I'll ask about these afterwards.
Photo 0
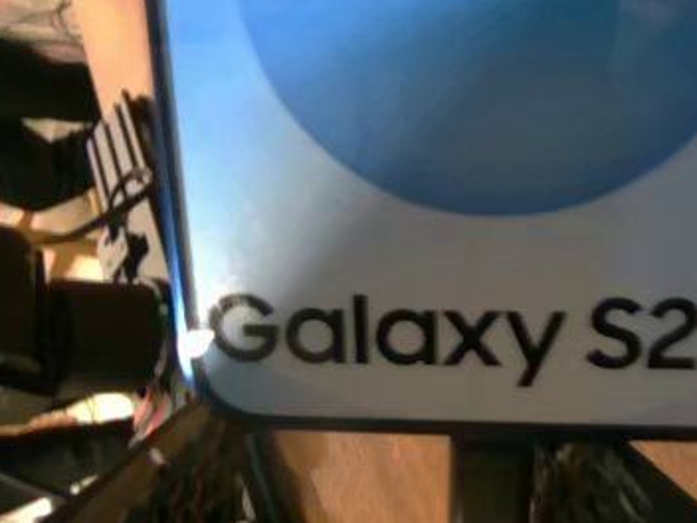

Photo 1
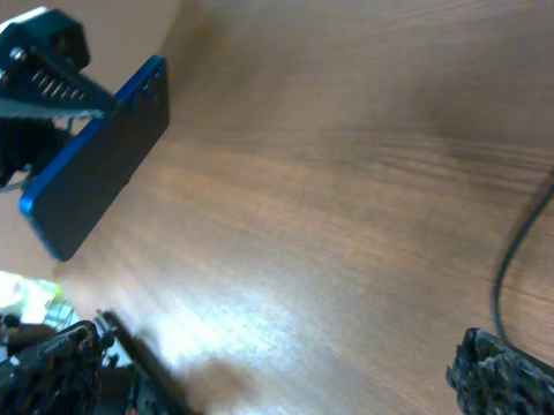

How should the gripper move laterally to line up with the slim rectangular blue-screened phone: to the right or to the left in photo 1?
left
